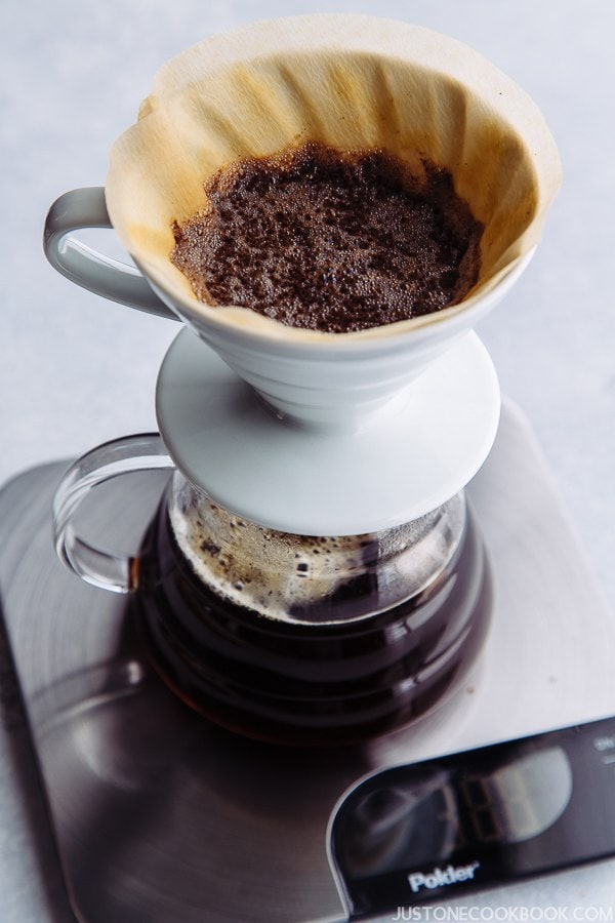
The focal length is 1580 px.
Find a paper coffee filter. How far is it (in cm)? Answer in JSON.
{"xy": [336, 113], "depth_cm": 43.7}
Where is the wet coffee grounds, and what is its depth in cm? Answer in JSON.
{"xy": [331, 239], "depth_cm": 43.7}
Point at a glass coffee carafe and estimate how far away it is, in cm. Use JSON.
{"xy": [291, 607], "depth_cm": 49.7}
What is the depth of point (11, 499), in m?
0.588
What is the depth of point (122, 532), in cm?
58.0
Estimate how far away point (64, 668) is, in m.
0.551
